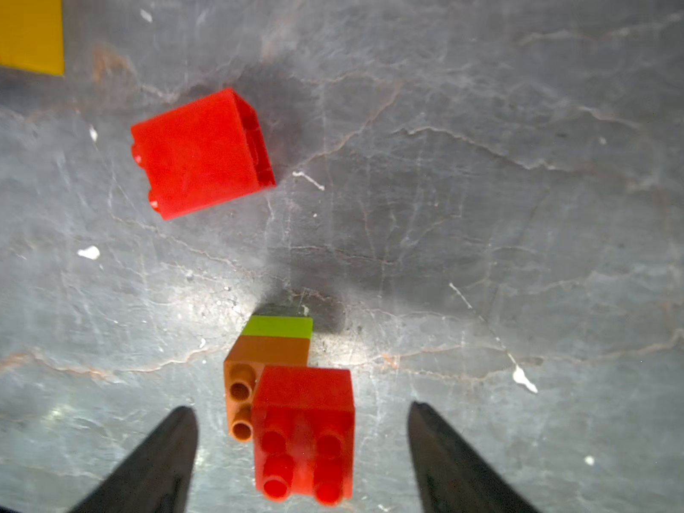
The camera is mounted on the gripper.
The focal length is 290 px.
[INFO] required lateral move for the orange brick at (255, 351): left
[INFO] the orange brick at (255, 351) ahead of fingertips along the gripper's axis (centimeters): 2
